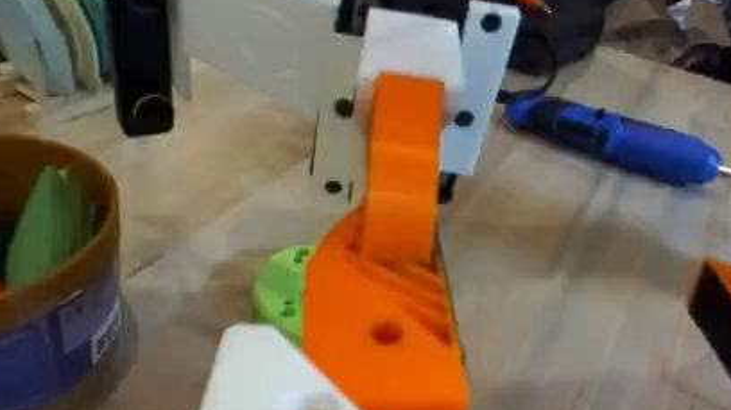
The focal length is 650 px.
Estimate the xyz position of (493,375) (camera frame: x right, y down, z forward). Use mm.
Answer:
(76, 101, 379)

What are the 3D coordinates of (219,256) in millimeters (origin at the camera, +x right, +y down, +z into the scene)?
(-98, 35, 441)

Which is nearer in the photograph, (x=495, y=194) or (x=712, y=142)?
(x=495, y=194)

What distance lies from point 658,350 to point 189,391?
0.29 m

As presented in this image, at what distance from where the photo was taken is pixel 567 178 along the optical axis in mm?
593

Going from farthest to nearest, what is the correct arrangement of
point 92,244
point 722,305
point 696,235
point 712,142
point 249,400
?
1. point 712,142
2. point 696,235
3. point 92,244
4. point 722,305
5. point 249,400

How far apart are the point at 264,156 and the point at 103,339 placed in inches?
10.66

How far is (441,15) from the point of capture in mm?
232

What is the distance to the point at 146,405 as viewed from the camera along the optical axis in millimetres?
334

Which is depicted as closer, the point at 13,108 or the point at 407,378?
the point at 407,378

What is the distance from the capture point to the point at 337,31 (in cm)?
25.7

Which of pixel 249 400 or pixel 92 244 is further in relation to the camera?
pixel 92 244

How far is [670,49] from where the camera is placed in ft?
4.49

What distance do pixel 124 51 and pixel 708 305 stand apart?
271 mm

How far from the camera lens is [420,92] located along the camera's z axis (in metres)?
0.18

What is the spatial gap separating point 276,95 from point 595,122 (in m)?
0.41

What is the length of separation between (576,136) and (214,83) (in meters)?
0.36

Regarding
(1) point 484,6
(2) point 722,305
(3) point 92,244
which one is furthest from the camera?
(3) point 92,244

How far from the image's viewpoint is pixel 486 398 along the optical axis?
1.193 feet

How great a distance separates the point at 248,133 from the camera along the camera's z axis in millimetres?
590

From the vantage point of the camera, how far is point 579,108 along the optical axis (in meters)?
0.63

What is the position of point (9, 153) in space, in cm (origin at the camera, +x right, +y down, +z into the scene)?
(-18.3, -2.6, 34.8)

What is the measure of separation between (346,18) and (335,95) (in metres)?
0.03
